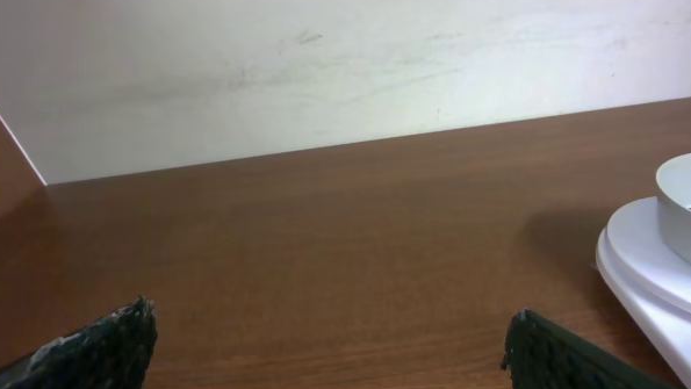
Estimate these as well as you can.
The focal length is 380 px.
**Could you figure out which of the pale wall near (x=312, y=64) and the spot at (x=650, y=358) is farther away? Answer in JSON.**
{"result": "pale wall near (x=312, y=64)"}

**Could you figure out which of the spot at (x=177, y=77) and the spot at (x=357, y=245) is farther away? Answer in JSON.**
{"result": "spot at (x=177, y=77)"}

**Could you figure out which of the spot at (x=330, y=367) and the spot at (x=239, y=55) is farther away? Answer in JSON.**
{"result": "spot at (x=239, y=55)"}

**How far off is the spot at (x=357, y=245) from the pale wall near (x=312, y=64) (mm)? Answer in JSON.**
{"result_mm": 307}

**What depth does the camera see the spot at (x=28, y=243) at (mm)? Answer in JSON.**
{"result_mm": 491}

